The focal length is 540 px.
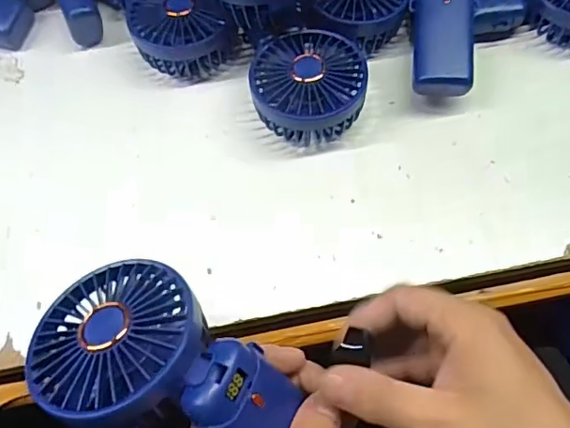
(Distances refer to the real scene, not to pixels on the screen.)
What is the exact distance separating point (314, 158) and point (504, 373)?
0.22 metres

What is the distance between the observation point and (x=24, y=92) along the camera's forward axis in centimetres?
45.5

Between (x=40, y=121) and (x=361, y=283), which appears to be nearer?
(x=361, y=283)

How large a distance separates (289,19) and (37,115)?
0.724ft

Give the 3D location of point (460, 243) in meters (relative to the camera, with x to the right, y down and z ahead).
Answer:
(0.126, 0.021, 0.385)

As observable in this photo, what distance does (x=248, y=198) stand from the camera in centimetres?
40.3

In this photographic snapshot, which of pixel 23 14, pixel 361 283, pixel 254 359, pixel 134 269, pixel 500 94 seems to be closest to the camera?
pixel 254 359

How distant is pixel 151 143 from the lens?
0.42m

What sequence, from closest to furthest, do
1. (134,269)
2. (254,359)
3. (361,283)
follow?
(254,359)
(134,269)
(361,283)

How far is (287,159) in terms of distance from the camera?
0.41 metres

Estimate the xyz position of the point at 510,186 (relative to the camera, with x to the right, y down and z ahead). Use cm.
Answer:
(16.8, -2.1, 39.9)

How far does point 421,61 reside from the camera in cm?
40.4

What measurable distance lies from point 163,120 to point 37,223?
4.92 inches

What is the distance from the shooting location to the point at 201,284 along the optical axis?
0.38m

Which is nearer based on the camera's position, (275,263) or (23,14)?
(275,263)

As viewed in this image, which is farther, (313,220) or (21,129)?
(21,129)

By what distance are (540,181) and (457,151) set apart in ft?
0.21

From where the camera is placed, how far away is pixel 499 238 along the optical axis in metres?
0.38

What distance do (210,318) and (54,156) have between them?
0.607 feet

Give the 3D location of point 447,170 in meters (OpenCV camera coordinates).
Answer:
(0.124, -0.033, 0.407)

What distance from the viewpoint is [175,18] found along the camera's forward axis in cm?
42.8

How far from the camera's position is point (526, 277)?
0.38 meters

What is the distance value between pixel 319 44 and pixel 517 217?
0.644 feet
